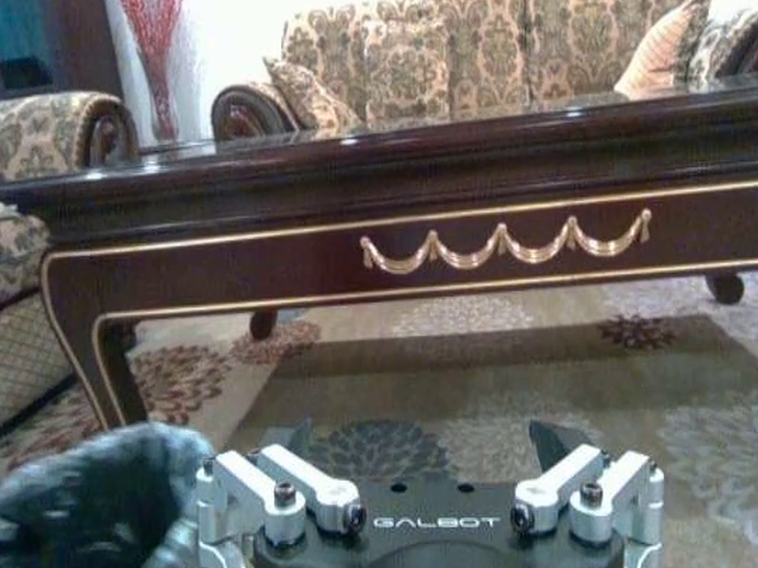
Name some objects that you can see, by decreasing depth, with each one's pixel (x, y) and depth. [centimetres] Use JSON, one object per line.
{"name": "tall vase", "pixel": [163, 120], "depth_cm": 269.1}
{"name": "patterned cushion", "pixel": [407, 69], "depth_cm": 217.6}
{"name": "patterned cushion", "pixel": [314, 106], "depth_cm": 196.2}

